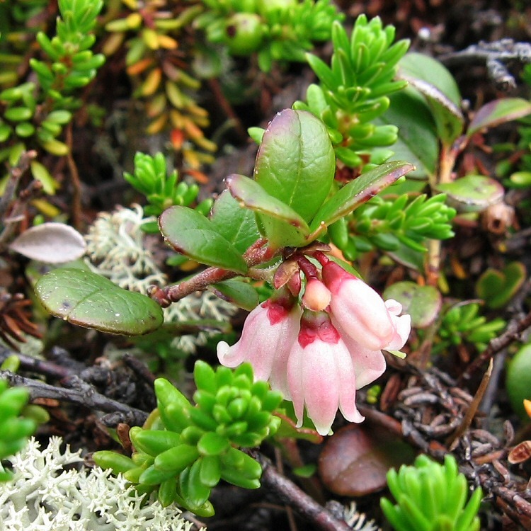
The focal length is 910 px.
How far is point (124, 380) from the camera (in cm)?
6.5
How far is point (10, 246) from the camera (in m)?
0.07
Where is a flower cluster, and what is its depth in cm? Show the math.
Position in the image: (321, 340)
Opposite edges: (227, 366), (400, 305)
Apparent span = sqrt((400 - 227)^2 + (366 - 305)^2) = 183 px
Real span: about 1.1 cm
Distance = focal length * real span / apparent span = 910 * 1.1 / 183 = 5.5 cm
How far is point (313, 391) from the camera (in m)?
0.05
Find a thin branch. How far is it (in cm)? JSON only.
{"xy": [209, 277], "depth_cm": 5.9}
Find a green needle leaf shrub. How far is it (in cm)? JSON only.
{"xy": [200, 437], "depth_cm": 5.1}
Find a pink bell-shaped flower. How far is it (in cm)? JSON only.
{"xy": [321, 373], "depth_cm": 5.2}
